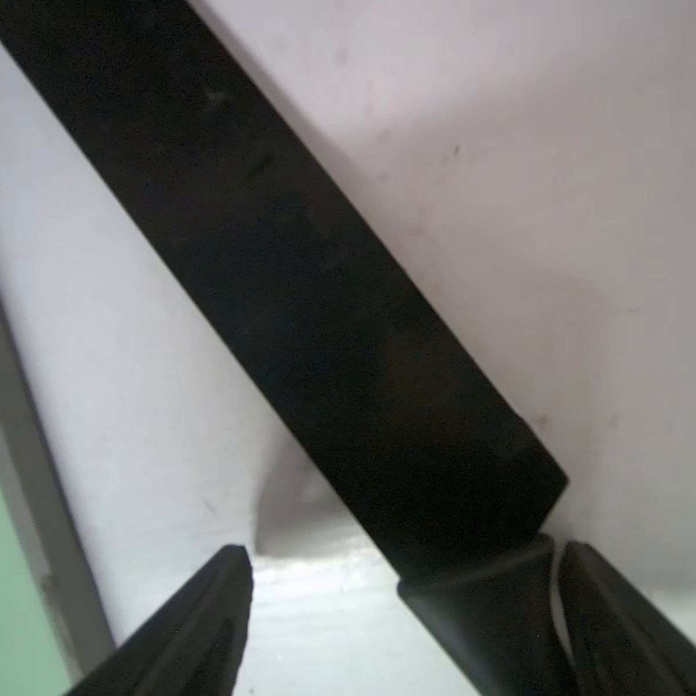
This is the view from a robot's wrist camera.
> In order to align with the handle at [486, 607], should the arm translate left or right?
right
